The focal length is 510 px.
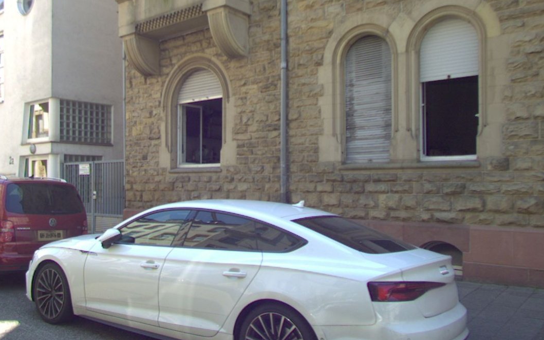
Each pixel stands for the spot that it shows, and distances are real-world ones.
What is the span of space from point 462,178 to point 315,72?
2.86 metres

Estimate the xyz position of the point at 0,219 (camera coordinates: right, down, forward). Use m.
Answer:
(-3.69, 0.66, 6.51)

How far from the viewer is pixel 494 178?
24.5 ft

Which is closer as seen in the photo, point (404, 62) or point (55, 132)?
point (404, 62)

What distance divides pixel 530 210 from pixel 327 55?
3.71 metres

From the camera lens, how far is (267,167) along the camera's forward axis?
9495 millimetres

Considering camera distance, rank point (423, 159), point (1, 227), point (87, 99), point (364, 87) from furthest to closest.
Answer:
point (87, 99) > point (364, 87) > point (423, 159) > point (1, 227)

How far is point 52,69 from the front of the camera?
13482mm

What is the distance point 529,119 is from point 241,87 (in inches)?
186

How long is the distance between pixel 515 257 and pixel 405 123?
2297 millimetres

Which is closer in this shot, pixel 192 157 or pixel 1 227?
pixel 1 227

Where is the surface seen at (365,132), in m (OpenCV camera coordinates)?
(1.48, -0.59, 8.71)

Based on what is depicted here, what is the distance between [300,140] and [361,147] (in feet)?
3.39

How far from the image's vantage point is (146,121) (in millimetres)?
11360

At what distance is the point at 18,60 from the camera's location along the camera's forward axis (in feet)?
47.4

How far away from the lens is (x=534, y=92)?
7217 millimetres

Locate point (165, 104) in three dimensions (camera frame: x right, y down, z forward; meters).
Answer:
(-2.34, -1.41, 11.02)

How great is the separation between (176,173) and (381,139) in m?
4.38

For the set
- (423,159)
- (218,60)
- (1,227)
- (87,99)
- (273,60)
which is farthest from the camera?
(87,99)

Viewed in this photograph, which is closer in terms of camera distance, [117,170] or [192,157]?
[192,157]

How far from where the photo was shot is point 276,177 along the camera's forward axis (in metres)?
9.37

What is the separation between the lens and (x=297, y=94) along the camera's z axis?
361 inches

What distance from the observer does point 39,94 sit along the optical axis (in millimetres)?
13749
